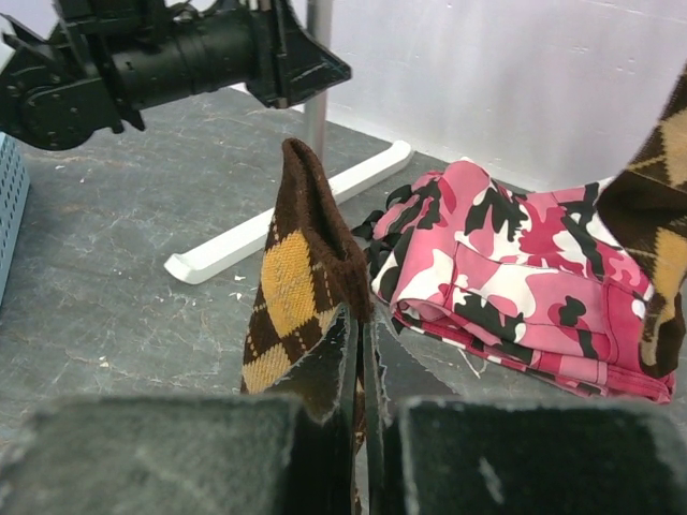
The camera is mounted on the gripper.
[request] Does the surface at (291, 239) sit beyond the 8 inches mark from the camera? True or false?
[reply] False.
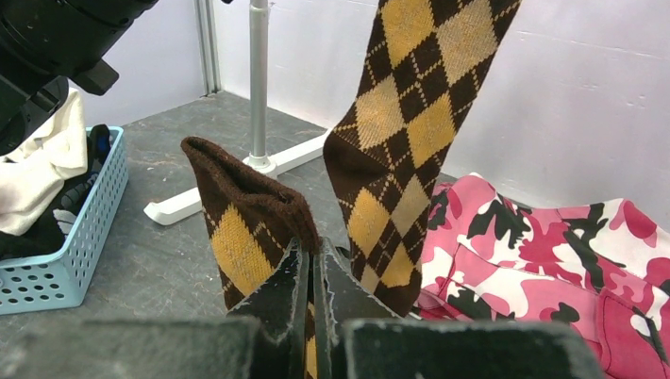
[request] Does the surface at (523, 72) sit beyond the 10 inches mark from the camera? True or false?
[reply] True.
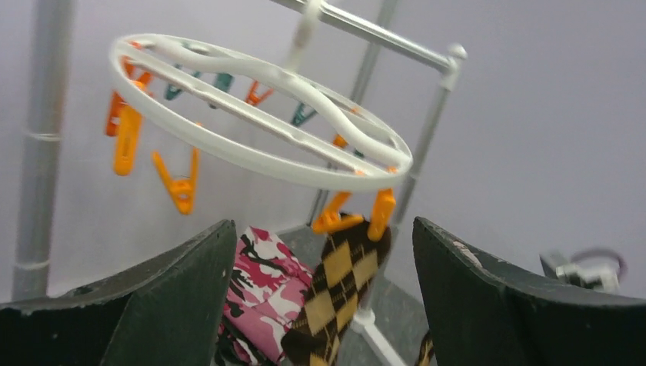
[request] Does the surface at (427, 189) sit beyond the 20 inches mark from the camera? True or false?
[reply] True.
